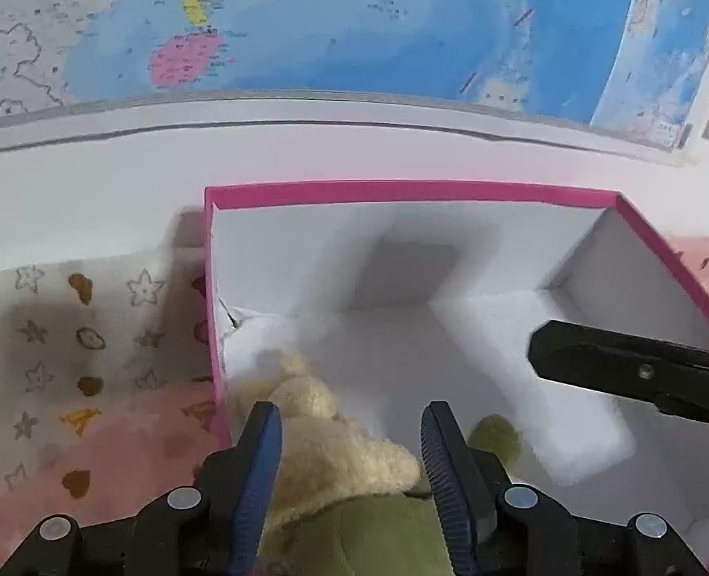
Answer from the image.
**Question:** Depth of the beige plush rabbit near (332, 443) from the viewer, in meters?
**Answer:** About 0.16 m

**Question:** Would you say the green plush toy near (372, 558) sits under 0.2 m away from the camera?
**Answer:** Yes

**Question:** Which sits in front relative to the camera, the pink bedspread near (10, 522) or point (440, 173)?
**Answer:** The pink bedspread near (10, 522)

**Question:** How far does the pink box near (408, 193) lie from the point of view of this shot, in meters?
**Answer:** About 0.25 m

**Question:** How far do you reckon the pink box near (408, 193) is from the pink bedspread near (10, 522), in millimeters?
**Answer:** About 294 mm

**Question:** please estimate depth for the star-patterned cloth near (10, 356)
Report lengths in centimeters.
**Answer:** About 22 cm

